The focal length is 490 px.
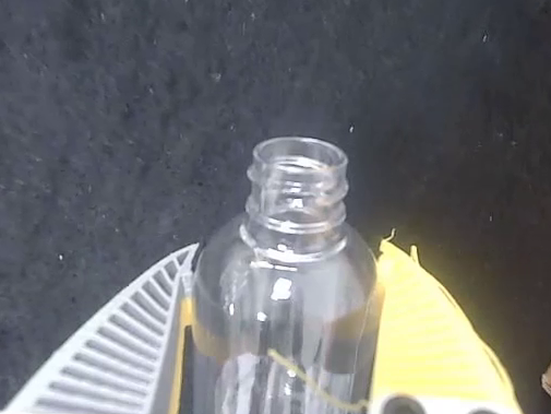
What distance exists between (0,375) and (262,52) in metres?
0.128

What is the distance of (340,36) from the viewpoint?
141 mm

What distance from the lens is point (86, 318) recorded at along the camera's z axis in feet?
0.508

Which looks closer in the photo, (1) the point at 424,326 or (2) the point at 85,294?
(1) the point at 424,326

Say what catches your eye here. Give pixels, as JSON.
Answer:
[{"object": "uncapped bottle", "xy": [288, 319]}]

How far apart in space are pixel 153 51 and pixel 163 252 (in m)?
0.059

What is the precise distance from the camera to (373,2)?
14.0 cm

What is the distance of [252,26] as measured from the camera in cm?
14.0

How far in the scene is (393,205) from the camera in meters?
0.151

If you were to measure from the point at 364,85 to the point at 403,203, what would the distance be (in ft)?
0.122

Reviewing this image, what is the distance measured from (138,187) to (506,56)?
115 millimetres

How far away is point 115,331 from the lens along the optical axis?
0.097m

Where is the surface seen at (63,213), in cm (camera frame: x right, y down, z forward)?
(-6.3, 0.2, 14.9)

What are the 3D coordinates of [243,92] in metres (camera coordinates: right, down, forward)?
(-0.009, -0.033, 0.143)

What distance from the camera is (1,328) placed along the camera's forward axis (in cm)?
15.5

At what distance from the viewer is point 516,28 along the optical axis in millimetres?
143
